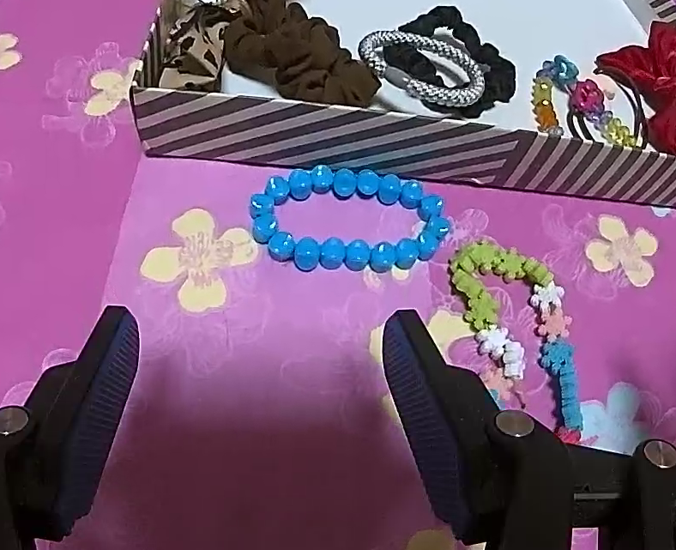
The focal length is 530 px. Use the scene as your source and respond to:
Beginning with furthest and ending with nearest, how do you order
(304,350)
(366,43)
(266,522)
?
1. (366,43)
2. (304,350)
3. (266,522)

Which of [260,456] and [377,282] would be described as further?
[377,282]

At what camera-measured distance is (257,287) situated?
0.603ft

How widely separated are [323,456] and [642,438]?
4.96 inches

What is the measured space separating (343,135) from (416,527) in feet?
0.454

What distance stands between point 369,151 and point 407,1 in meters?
0.143

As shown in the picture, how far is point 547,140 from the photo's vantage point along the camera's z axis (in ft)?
0.625

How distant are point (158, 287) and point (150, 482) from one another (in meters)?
0.068

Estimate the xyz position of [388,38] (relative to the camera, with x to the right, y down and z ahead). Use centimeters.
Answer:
(2.7, -11.2, 23.5)

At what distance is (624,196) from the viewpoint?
227 millimetres

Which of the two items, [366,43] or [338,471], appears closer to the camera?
[338,471]

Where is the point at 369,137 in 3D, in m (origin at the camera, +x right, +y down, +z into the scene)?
(0.012, -0.050, 0.191)

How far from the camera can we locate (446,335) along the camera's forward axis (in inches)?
7.36

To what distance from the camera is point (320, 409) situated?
167 millimetres

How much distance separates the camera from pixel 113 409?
9.8 cm

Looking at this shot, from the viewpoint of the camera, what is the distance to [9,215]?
17.8cm

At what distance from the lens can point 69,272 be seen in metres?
0.173

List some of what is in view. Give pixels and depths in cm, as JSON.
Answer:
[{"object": "box", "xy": [446, 150], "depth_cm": 19.7}]
